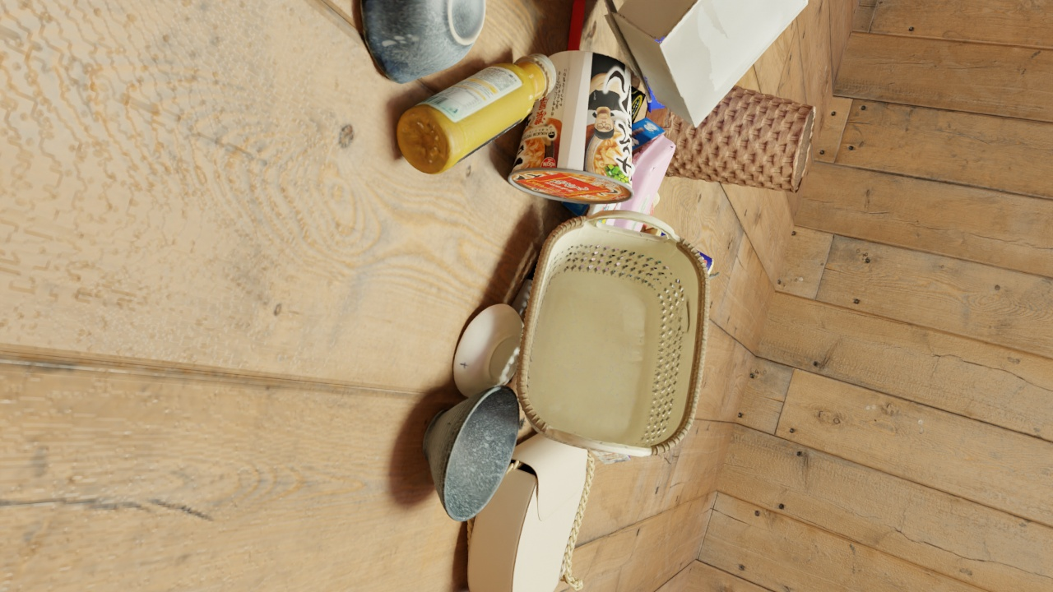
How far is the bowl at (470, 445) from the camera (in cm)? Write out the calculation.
Endpoints: (470, 397), (469, 520)
Real size ≈ 12.1 cm
Apparent size = √((470 - 469)² + (520 - 397)²) = 123 px
Focal length ≈ 750 px
Depth = focal length × real size / apparent size = 750 × 12.1 / 123 = 73.8 cm
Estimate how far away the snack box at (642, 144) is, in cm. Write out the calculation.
Endpoints: (656, 123), (575, 215)
Real size ≈ 14.7 cm
Apparent size = √((656 - 575)² + (215 - 123)²) = 123 px
Depth = focal length × real size / apparent size = 750 × 14.7 / 123 = 89.6 cm
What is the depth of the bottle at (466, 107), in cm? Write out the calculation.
Endpoints: (401, 154), (554, 68)
Real size ≈ 14.6 cm
Apparent size = √((554 - 401)² + (154 - 68)²) = 176 px
Depth = focal length × real size / apparent size = 750 × 14.6 / 176 = 62.2 cm
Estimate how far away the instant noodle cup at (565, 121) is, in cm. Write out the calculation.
Endpoints: (573, 50), (573, 203)
Real size ≈ 15.0 cm
Apparent size = 203 - 50 = 153 px
Depth = focal length × real size / apparent size = 750 × 15.0 / 153 = 73.5 cm
